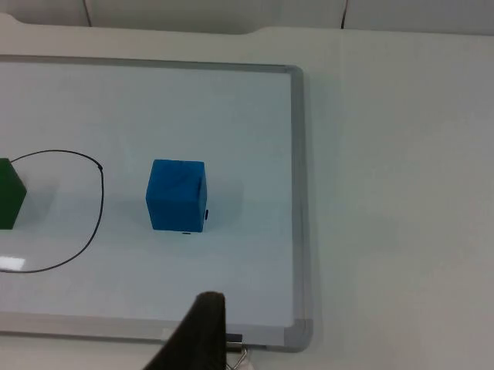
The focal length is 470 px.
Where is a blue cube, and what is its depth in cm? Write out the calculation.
Pixel: (176, 195)
Opposite edges: (176, 160), (176, 231)
Span in the image = 231 - 160 = 71 px
Real span ≈ 6.9 cm
Distance from the camera = focal length × real span / span in the image = 470 × 6.9 / 71 = 45.7 cm
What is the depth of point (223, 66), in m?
0.638
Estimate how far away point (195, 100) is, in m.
0.595
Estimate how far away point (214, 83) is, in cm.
61.7
